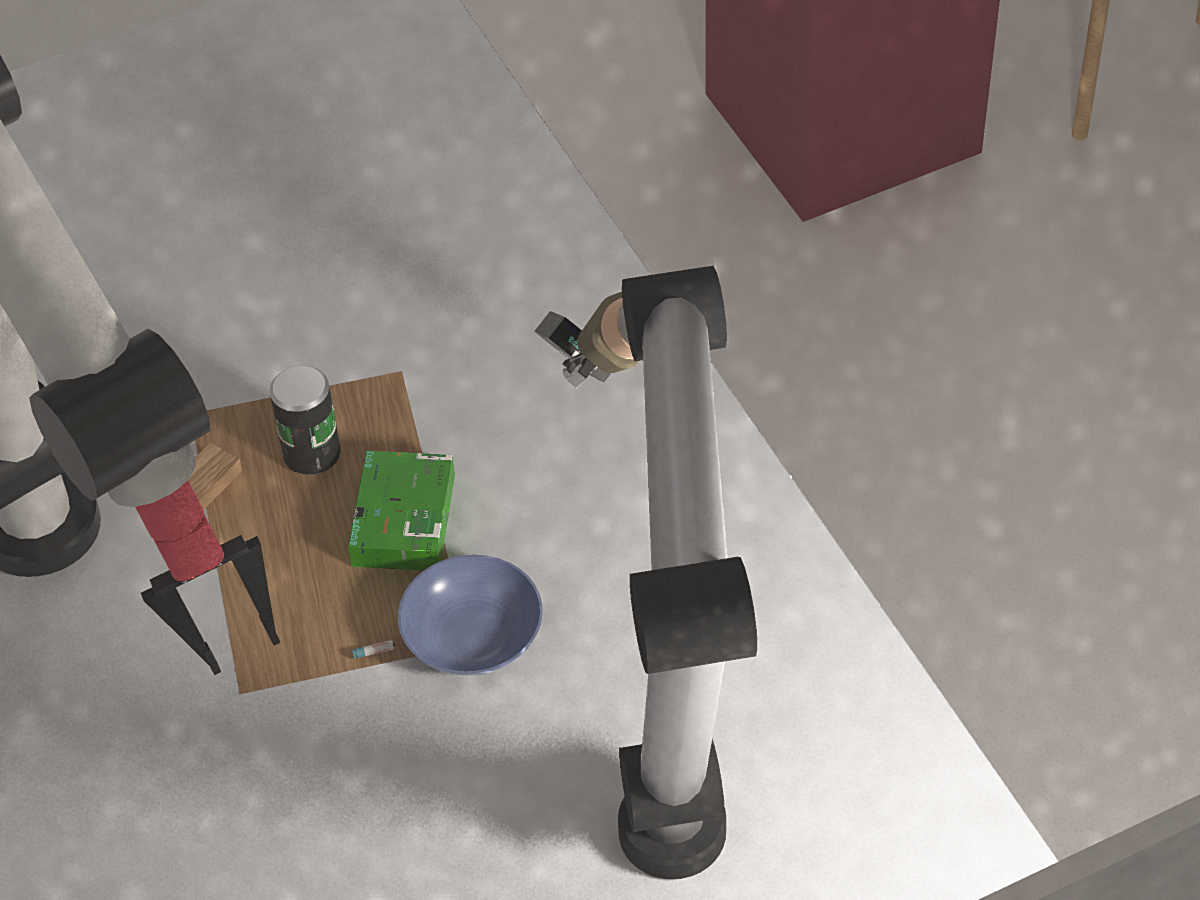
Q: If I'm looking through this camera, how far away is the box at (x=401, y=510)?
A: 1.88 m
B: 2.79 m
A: B
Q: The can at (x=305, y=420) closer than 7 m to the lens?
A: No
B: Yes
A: B
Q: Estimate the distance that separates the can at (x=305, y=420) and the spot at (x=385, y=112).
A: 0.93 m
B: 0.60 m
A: B
